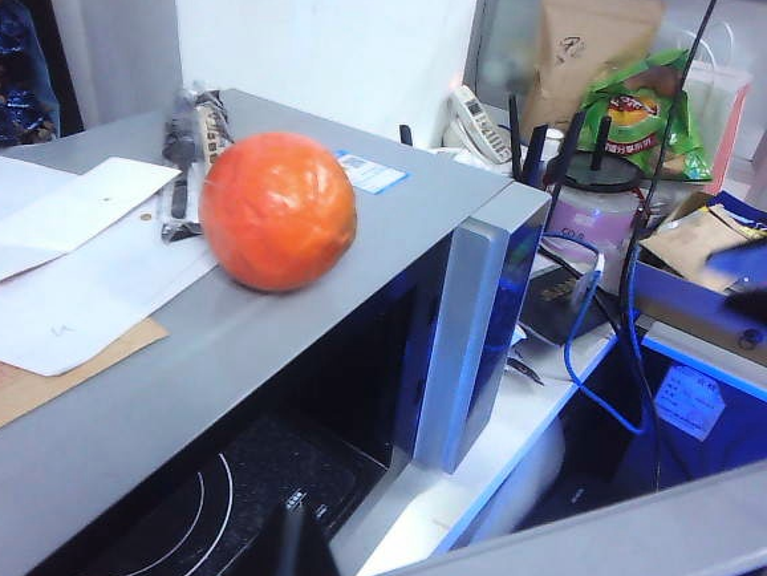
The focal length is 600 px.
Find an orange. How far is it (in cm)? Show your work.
Position in the image: (279, 216)
Edges: (242, 139), (312, 279)
Size in pixels = √((312 − 242)² + (279 − 139)²) = 157 px
Actual size ≈ 7.3 cm
Depth = focal length × actual size ÷ size in pixels = 600 × 7.3 ÷ 157 = 27.9 cm
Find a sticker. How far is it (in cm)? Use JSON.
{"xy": [689, 400], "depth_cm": 73.7}
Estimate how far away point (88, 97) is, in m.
0.76
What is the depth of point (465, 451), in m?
0.54
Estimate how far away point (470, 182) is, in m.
0.43
